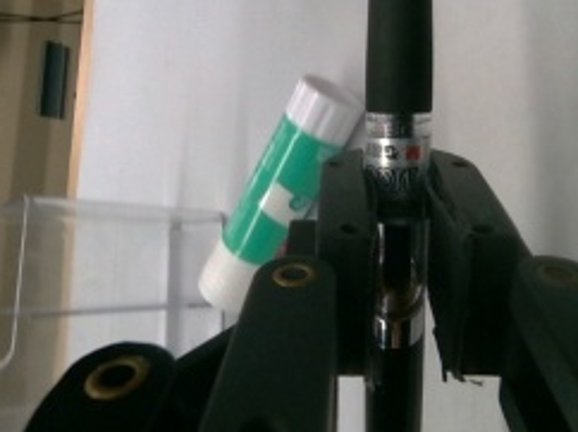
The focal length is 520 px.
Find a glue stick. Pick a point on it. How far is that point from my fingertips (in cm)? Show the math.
Where the fingertips would meet: pixel (384, 199), depth: about 11.4 cm
Glue stick: pixel (318, 120), depth: about 17.8 cm
Forward = object depth - fingertip depth = 17.8 - 11.4 = 6.4 cm
Right of the fingertips: about -1.7 cm
Down from the fingertips: about -2.3 cm
Total distance = sqrt(forward^2 + right^2 + down^2) = sqrt(6.4^2 + (-1.7)^2 + (-2.3)^2) = 7.0 cm
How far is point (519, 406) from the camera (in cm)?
7.0
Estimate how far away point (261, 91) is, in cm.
24.4
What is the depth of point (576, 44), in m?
0.139
